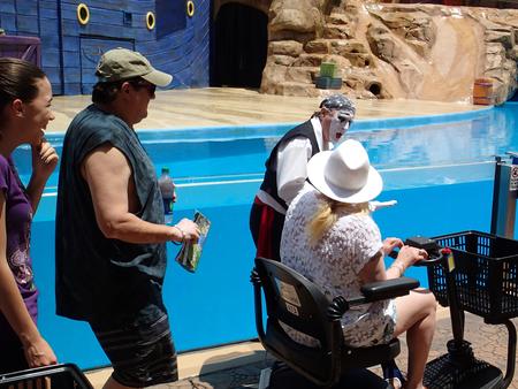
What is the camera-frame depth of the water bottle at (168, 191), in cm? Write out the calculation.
Opposite edges: (162, 168), (171, 221)
Actual size across the line of sight ≈ 22.0 cm
Size in the image = √((171 − 162)² + (221 − 168)²) = 54 px
Focal length ≈ 640 px
Distance from the camera = focal length × actual size ÷ size in the image = 640 × 22.0 ÷ 54 = 260.7 cm
